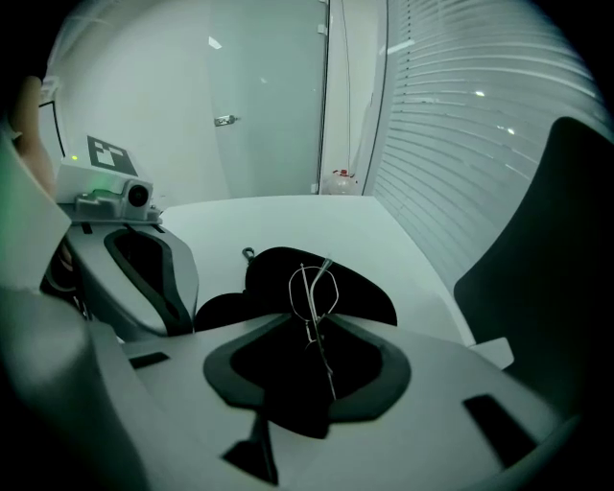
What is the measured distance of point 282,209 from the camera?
0.298 meters

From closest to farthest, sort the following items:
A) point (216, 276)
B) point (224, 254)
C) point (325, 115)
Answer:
point (216, 276)
point (224, 254)
point (325, 115)

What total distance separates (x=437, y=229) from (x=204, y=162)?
4.987 feet

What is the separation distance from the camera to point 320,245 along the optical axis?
0.222 m

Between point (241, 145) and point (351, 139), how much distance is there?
95.6cm

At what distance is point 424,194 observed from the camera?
20.6cm

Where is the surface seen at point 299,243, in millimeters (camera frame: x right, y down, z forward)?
(-13, -2, 227)

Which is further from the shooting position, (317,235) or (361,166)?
(361,166)

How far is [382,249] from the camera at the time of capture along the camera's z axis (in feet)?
0.707

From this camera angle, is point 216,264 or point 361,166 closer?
point 216,264

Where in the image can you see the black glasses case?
(369, 283)

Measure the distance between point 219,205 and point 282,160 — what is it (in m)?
0.933

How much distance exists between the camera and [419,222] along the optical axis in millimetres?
225

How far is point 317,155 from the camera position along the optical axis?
104.2 cm

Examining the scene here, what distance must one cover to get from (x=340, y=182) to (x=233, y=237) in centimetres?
117.8

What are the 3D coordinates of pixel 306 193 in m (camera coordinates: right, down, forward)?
(-0.014, -0.462, 1.256)

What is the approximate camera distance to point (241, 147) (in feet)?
3.128

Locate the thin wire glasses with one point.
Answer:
(311, 287)

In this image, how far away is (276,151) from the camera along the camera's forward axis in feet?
3.288
